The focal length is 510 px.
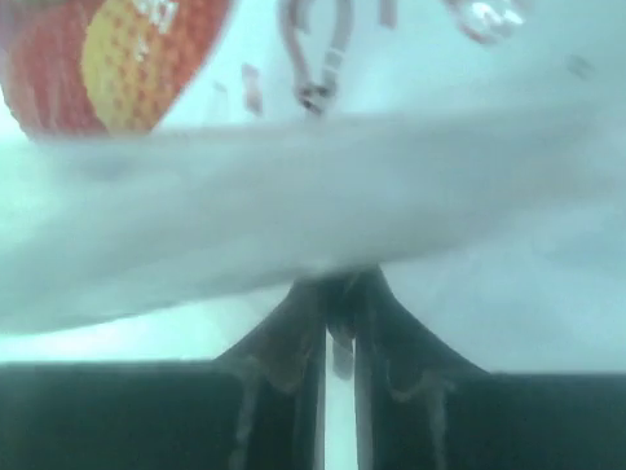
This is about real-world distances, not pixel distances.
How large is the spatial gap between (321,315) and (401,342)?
0.020 meters

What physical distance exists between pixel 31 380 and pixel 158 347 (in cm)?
22.6

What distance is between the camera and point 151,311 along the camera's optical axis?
25.0 cm

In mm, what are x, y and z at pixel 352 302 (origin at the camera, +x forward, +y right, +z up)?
(106, 8, -14)

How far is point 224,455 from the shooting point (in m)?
0.032

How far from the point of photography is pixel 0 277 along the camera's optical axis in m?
0.249

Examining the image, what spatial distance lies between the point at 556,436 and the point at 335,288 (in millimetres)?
87

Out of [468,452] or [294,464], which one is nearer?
[468,452]

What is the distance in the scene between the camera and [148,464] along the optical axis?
0.032 metres

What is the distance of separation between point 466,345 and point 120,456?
22.1 centimetres

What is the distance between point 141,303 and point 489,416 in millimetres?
238

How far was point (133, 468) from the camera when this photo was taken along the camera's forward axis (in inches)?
1.24

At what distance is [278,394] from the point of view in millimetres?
42

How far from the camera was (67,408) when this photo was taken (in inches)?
1.33

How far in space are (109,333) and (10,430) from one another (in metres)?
0.236

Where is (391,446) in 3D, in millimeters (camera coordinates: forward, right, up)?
(54, 8, -22)

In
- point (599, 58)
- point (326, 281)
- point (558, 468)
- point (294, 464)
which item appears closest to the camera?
point (558, 468)

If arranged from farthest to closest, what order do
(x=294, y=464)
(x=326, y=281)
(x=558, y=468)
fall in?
(x=326, y=281)
(x=294, y=464)
(x=558, y=468)

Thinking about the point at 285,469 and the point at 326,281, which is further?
the point at 326,281

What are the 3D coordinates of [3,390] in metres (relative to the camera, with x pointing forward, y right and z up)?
(0.035, -0.020, -0.010)

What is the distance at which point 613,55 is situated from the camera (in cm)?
19.8

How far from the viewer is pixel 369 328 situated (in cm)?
9.4

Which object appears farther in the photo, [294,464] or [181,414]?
[294,464]
